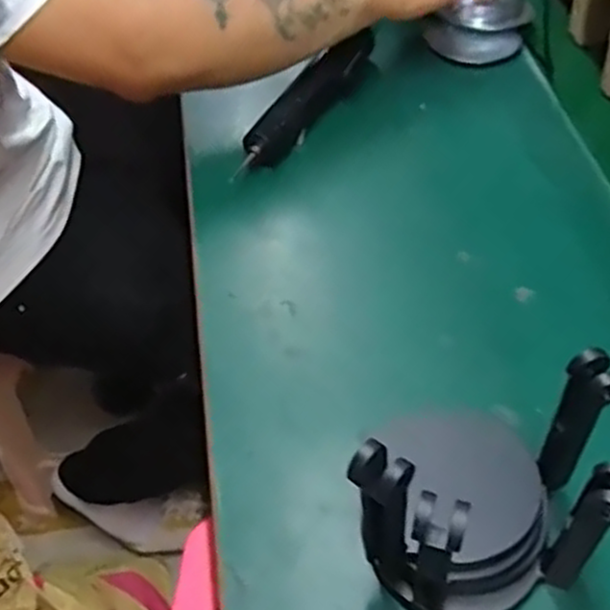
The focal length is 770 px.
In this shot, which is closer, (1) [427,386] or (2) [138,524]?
(1) [427,386]

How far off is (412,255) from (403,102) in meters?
0.191

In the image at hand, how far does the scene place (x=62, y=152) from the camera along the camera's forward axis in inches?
33.35

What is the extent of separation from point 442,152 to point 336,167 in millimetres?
94

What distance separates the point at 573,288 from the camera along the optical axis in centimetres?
57.9

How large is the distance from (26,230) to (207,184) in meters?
0.270

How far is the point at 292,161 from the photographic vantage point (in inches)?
26.69

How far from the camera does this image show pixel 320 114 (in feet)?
2.345

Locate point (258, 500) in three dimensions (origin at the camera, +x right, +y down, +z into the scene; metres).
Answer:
(-0.029, 0.124, 0.483)

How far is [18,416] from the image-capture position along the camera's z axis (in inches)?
43.84

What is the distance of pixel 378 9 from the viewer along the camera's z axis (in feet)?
2.281

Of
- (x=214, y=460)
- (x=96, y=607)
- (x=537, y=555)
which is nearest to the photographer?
(x=537, y=555)

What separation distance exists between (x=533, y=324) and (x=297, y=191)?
22.3 cm

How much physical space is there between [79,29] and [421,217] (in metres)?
0.300

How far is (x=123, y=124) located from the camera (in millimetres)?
839

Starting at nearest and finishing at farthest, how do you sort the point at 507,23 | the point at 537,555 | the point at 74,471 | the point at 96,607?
1. the point at 537,555
2. the point at 507,23
3. the point at 96,607
4. the point at 74,471

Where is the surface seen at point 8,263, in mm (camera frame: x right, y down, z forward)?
(-315, -44, 812)

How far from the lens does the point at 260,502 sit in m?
0.482

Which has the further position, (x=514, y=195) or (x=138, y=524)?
(x=138, y=524)

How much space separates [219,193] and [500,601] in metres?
0.383

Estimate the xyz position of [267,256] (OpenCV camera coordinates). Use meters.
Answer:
(-0.030, -0.038, 0.609)

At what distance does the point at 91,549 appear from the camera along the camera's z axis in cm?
117.0

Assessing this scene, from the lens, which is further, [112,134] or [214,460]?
[112,134]
